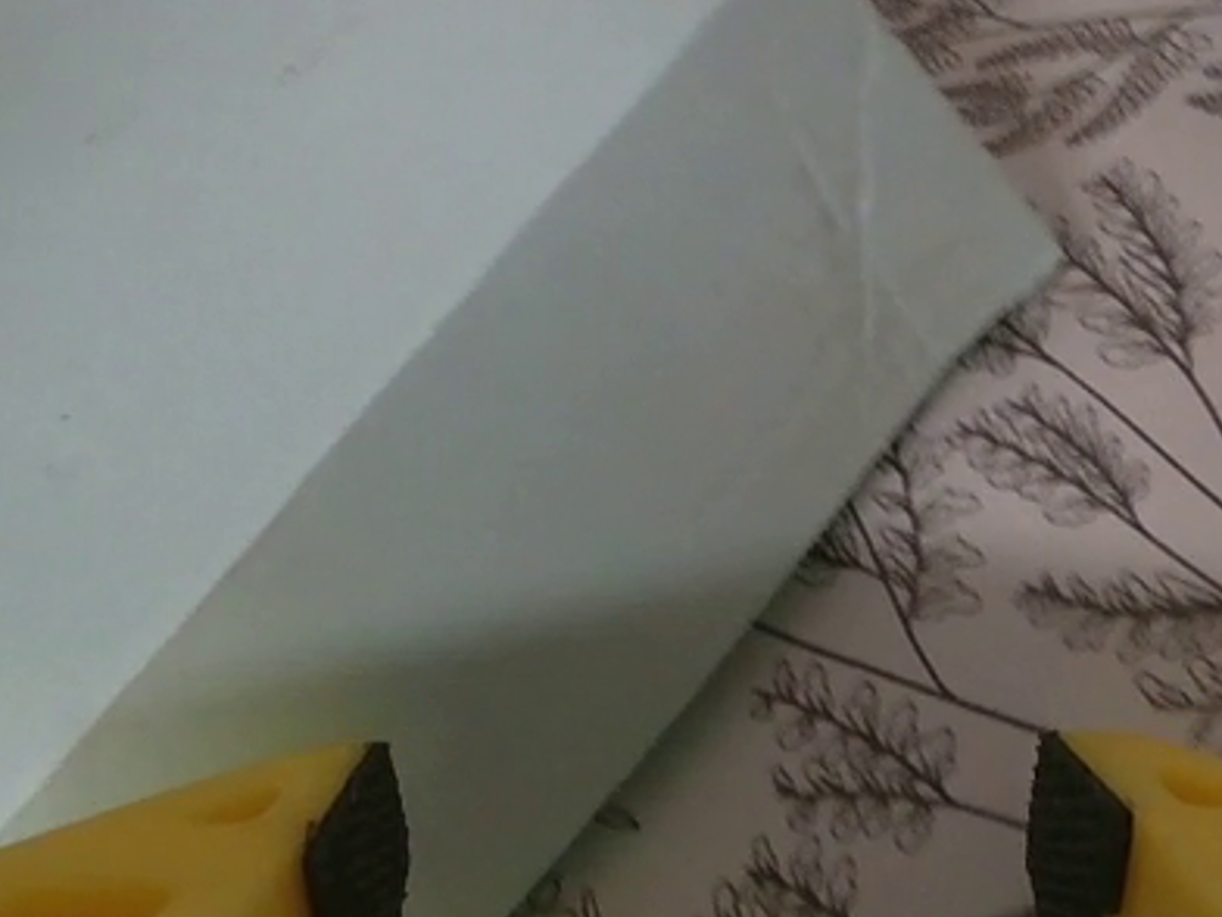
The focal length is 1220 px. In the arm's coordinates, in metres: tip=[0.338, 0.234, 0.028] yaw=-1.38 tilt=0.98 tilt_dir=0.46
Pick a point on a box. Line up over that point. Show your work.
Box: at (260, 269)
Going straight down, the gripper lands at: (780, 814)
Offset right in the picture ≈ -0.027 m
Offset up in the picture ≈ 0.037 m
Picture right, in the arm's axes = (cos(yaw), sin(yaw)) = (cos(-1.38), sin(-1.38)) = (0.190, -0.982)
Picture up, in the arm's axes = (-sin(yaw), cos(yaw)) = (0.982, 0.190)
Move = offset right · picture right + offset up · picture up = -0.027 · (0.190, -0.982) + 0.037 · (0.982, 0.190) = (0.031, 0.034) m
Goal = tip + move = (0.338, 0.234) + (0.031, 0.034) = (0.369, 0.268) m
Length of the move = √(0.031² + 0.034²) = 0.046 m
Lined up to begin with (within 0.02 m)? 0.046 ≥ 0.02, so no
